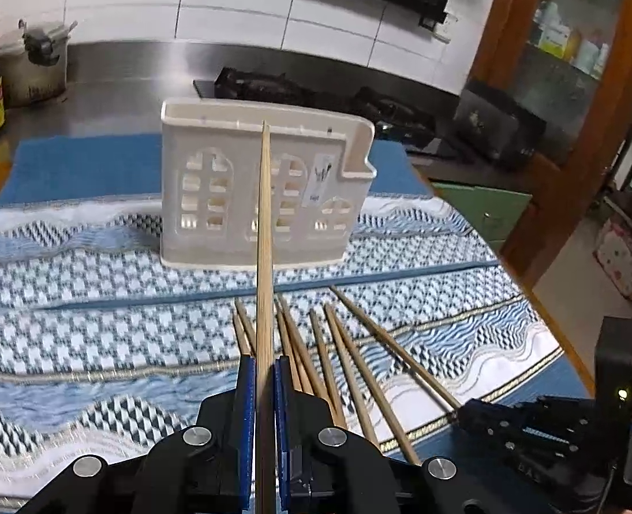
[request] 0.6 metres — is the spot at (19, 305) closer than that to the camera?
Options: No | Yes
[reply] Yes
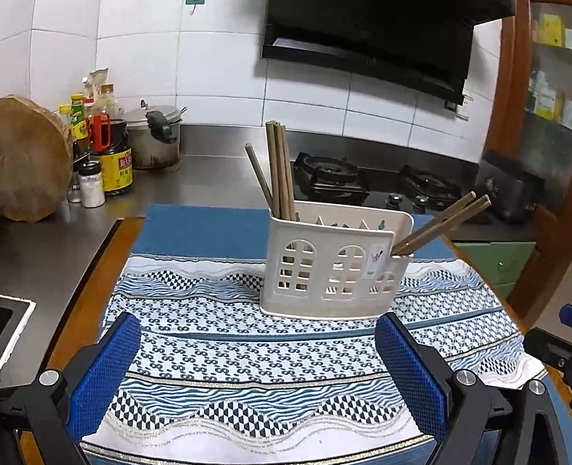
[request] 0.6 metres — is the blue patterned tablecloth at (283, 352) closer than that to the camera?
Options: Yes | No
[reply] Yes
